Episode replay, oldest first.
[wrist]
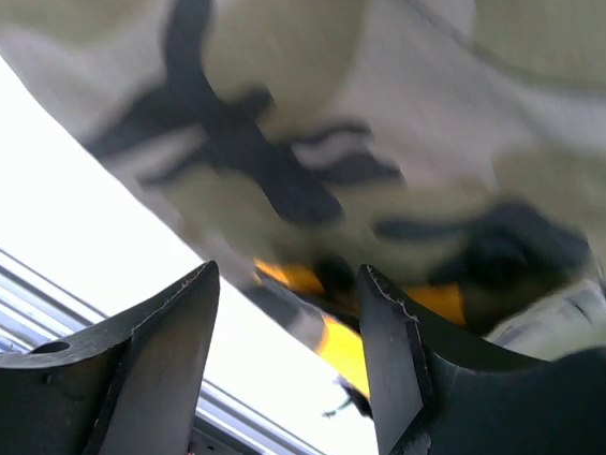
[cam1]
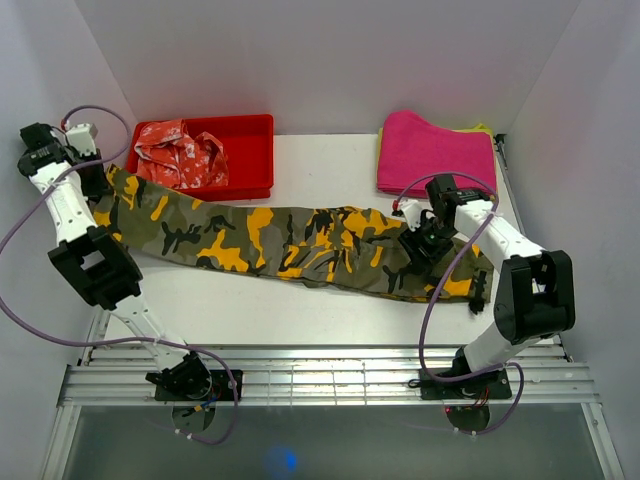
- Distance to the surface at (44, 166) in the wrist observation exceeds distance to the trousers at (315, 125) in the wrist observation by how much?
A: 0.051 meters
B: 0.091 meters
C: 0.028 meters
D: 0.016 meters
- A: 0.051 meters
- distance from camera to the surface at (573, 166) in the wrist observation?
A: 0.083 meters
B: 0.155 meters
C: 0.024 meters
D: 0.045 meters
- B: 0.155 meters
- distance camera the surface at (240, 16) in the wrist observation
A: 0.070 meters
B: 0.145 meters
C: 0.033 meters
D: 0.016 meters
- B: 0.145 meters
